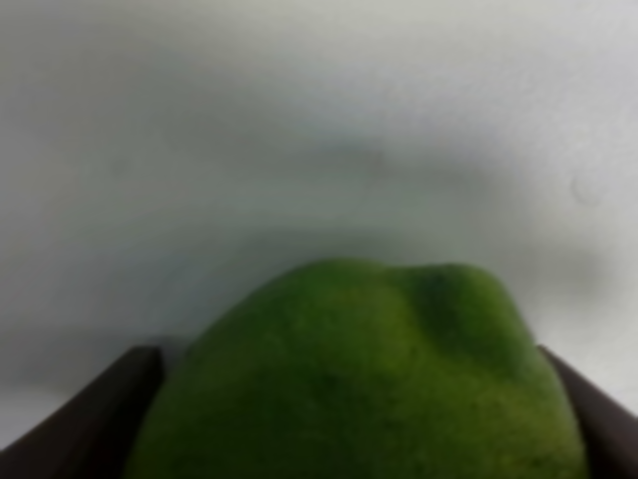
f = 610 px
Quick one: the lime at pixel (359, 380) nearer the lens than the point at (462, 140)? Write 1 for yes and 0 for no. 1
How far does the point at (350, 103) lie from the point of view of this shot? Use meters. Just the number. 0.103
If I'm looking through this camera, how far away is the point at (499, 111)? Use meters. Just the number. 0.103
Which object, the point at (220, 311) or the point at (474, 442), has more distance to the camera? point at (220, 311)
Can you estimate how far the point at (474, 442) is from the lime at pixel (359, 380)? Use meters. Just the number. 0.015
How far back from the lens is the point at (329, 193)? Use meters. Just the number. 0.106
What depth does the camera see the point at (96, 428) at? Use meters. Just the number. 0.088
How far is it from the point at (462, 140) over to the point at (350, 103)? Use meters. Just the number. 0.020
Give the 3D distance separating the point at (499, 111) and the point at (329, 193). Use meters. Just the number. 0.031
